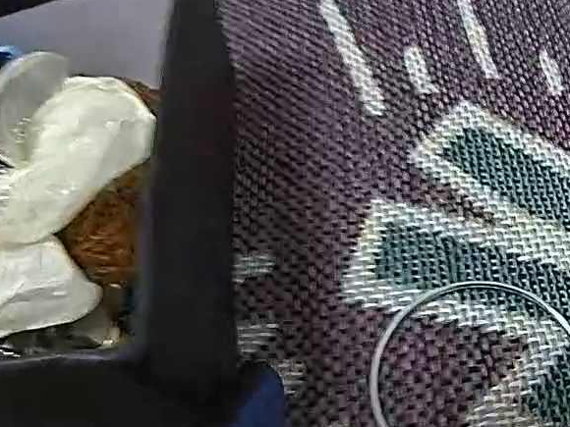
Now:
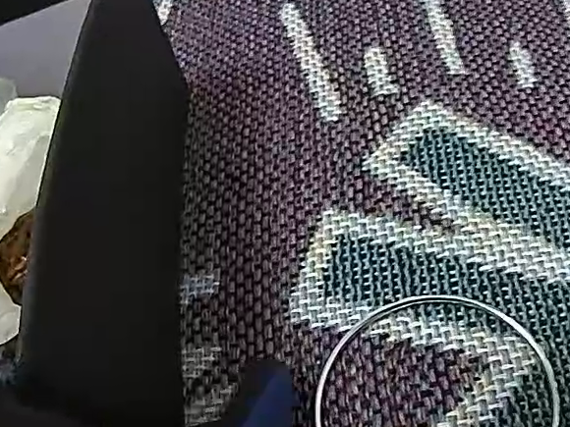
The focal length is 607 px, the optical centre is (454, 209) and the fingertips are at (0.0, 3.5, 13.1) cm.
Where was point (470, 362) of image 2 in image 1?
[511, 342]
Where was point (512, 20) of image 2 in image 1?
[540, 30]
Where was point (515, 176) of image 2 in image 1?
[547, 176]
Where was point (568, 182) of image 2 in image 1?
out of view
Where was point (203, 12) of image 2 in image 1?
[242, 0]
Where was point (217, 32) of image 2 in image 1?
[258, 21]
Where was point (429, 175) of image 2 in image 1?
[470, 171]
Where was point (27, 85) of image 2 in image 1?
[83, 64]
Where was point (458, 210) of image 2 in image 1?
[497, 205]
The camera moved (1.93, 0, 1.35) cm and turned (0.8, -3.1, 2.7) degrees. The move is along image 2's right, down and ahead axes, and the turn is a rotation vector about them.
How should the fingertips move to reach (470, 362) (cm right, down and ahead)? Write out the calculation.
Match in image 1: (511, 342)
Lens distortion: small
With the camera's turn undone = (511, 342) rotated by (-0.8, 3.1, -2.7) degrees = (551, 348)
Parallax in x = 551 − 470 = 81 px
Pixels from centre = 551 − 454 = 97 px
Depth = (focal length × move right − pixels from centre × move ahead) ÷ parallax = (607 × 1.93 − 97 × 1.35) ÷ 81 = (1171.51 − 130.95) ÷ 81 = 1040.56 ÷ 81 = 12.8 cm
Right of the camera = (x − centre x) × depth ÷ focal length = (470 − 454) × 12.8 ÷ 607 = 0.3 cm
Down from the camera = (y − centre y) × depth ÷ focal length = (362 − 209) × 12.8 ÷ 607 = 3.2 cm
From the fingertips = (right, down, depth) − fingertips = (0.3, 3.2, 12.8) − (0.0, 3.5, 13.1) = (0.3, -0.3, -0.3) cm
Between the fingers? yes
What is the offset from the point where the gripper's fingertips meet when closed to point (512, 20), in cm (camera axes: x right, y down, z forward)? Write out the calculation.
Match in image 1: (540, 30)
Lens distortion: small
With the camera's turn undone = (540, 30) rotated by (-0.8, 3.1, -2.7) degrees = (565, 33)
Parallax in x = 565 − 512 = 53 px
Pixels from centre = 565 − 454 = 111 px
Depth = (focal length × move right − pixels from centre × move ahead) ÷ parallax = (607 × 1.93 − 111 × 1.35) ÷ 53 = (1171.51 − 149.85) ÷ 53 = 1021.66 ÷ 53 = 19.3 cm
Right of the camera ≈ 1.9 cm
Down from the camera ≈ -6.2 cm
From the fingertips = (right, down, depth) − fingertips = (1.9, -6.2, 19.3) − (0.0, 3.5, 13.1) = (1.9, -9.7, 6.2) cm
Between the fingers? no
